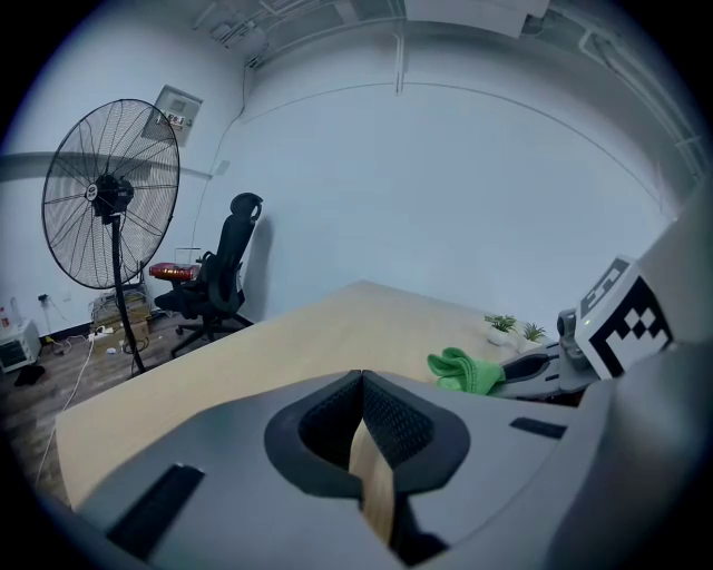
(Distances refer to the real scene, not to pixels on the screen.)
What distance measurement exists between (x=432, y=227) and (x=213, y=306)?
4.648 feet

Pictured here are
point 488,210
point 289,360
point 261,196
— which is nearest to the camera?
point 289,360

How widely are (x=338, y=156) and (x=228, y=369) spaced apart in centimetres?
124.1

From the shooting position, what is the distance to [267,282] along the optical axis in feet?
4.241

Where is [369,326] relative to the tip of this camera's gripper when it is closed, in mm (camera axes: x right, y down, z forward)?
(16, 42, 279)

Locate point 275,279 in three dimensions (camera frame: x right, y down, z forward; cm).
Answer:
(-66.3, -5.0, 126.0)

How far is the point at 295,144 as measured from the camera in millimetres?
1034

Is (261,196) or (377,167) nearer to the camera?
(377,167)

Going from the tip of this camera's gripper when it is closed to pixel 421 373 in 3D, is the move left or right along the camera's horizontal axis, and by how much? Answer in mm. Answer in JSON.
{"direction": "right", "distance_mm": 95}

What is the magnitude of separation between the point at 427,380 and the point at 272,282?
133.2cm

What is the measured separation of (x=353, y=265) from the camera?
3.359ft

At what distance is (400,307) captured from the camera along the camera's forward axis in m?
0.571

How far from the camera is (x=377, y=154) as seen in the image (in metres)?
0.870

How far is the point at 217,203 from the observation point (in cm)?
139.4

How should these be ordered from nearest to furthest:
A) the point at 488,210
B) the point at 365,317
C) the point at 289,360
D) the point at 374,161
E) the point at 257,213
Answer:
the point at 289,360, the point at 365,317, the point at 488,210, the point at 374,161, the point at 257,213

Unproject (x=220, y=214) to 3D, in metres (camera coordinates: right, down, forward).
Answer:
(-1.445, -0.751, 1.381)

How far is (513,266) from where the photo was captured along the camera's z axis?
0.720 metres

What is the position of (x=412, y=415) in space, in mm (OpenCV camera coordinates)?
(24, 58, 62)

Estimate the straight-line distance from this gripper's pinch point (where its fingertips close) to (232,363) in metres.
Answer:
0.205

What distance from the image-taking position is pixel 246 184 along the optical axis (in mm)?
1240

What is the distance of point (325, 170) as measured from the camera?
0.991 meters

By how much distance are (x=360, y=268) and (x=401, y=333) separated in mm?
674

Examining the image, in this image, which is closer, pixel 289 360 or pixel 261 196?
pixel 289 360

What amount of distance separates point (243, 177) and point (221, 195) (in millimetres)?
401

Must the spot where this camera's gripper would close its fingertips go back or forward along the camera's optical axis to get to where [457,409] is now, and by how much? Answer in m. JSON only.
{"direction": "back", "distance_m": 0.053}

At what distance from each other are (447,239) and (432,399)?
3.027 ft

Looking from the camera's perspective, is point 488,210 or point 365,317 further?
point 488,210
